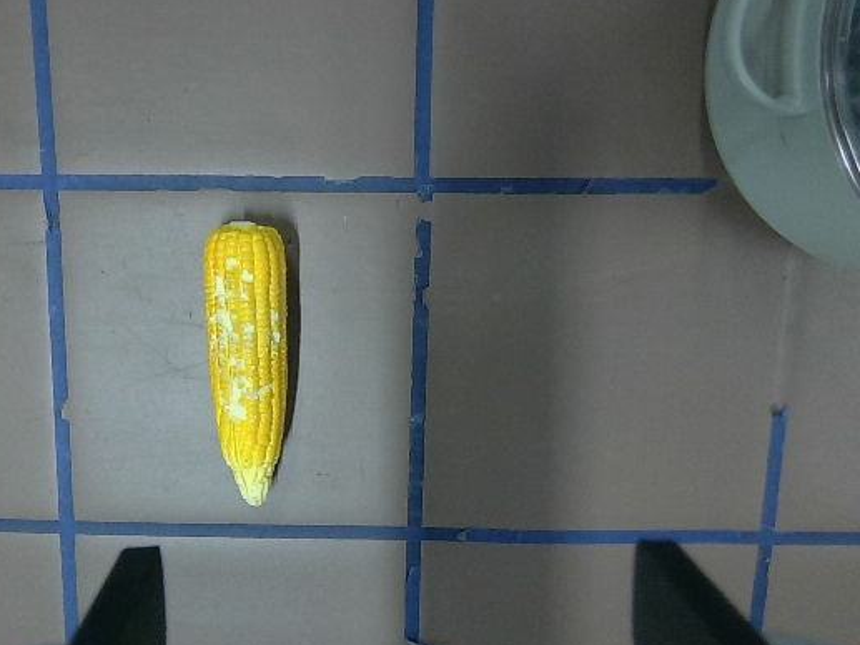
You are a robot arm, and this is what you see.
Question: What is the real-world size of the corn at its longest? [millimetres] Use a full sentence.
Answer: Based on the photo, the length of the corn is estimated at 187 millimeters.

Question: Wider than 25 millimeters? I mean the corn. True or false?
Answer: True

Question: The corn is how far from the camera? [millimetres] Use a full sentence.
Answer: Measured from the camera, the corn is 466 millimeters away.

